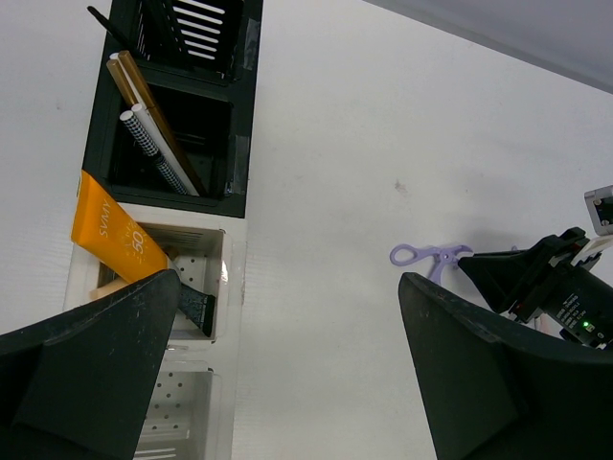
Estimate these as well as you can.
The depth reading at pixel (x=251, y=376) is 0.369m.
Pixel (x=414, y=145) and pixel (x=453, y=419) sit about 0.438m from each other.
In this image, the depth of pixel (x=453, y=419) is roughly 0.098m.
